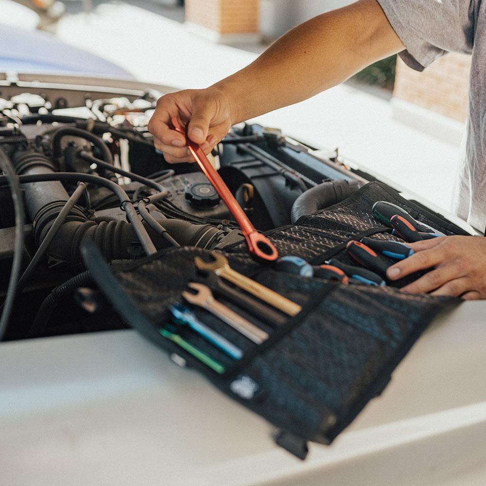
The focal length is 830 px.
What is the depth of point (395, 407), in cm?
92.2
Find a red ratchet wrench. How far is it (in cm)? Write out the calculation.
Position in the image: (233, 205)
Opposite edges: (172, 117), (270, 260)
Size in pixels = √((270 − 172)² + (260 − 117)²) = 173 px
True size ≈ 23.6 cm
Depth = focal length × true size / size in pixels = 830 × 23.6 / 173 = 113.2 cm
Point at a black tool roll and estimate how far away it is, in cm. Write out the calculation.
Position in the image: (302, 345)
Opposite edges: (115, 307), (459, 302)
Size in pixels = √((459 − 115)² + (307 − 302)²) = 344 px
True size ≈ 37.9 cm
Depth = focal length × true size / size in pixels = 830 × 37.9 / 344 = 91.4 cm
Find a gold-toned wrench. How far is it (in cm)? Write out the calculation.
Position in the image: (247, 284)
Opposite edges: (196, 256), (299, 312)
Size in pixels = √((299 − 196)² + (312 − 256)²) = 117 px
True size ≈ 13.6 cm
Depth = focal length × true size / size in pixels = 830 × 13.6 / 117 = 96.5 cm
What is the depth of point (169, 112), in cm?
128.7
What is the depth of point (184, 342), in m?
0.888
